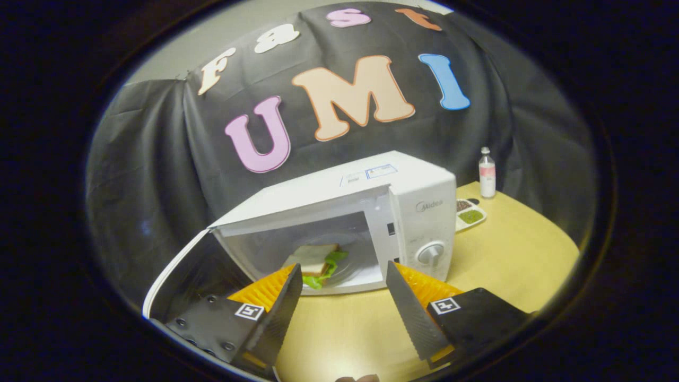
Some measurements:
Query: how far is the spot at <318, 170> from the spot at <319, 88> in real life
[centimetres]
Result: In the real scene, the spot at <319, 88> and the spot at <318, 170> are separated by 33.7 cm, point to point.
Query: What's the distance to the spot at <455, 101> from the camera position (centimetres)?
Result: The depth at the spot at <455, 101> is 43.1 cm.
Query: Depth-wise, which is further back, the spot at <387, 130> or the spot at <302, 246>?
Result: Between the spot at <302, 246> and the spot at <387, 130>, the one that lies farther from the camera is the spot at <387, 130>.
